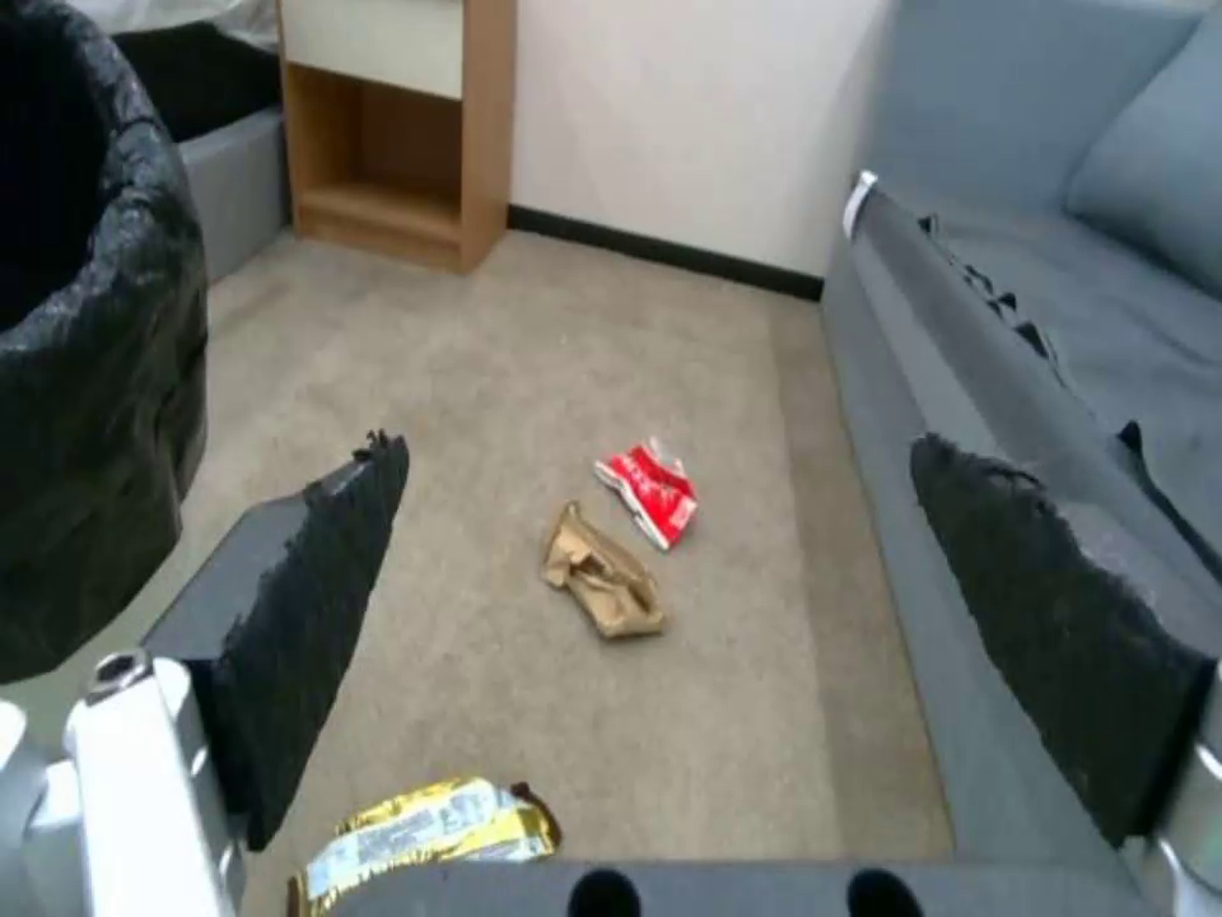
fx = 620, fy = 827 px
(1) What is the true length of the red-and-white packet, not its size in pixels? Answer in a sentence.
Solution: The estimated length of the red-and-white packet is 14.5 cm.
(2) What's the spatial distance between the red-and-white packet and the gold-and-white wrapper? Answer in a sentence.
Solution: The red-and-white packet and the gold-and-white wrapper are 46.0 cm apart.
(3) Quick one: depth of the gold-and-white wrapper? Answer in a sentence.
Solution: The depth of the gold-and-white wrapper is 50.6 cm.
